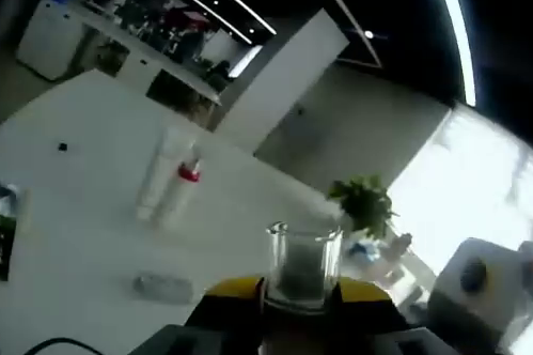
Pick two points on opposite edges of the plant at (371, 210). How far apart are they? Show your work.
Physical size ~ 33.2 cm
Edges: (348, 180), (386, 230)
Size in pixels = sqrt((386 - 348)**2 + (230 - 180)**2) = 63 px
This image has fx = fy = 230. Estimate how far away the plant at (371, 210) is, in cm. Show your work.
Distance from the camera = focal length * physical size / size in pixels = 230 * 33.2 / 63 = 121.2 cm
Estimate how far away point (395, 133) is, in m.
2.604
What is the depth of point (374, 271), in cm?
94.6
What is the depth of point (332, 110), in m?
3.274
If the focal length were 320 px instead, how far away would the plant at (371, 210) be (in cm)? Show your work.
Distance from the camera = focal length * physical size / size in pixels = 320 * 33.2 / 63 = 168.6 cm
